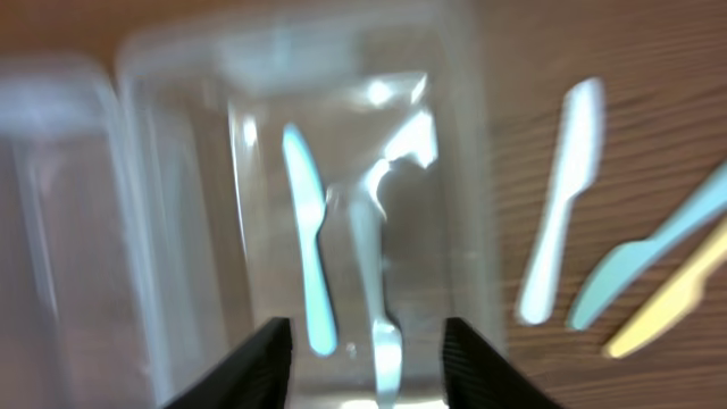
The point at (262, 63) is 0 inches above the table.
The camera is 11 inches above the table.
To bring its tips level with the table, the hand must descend 8 inches.
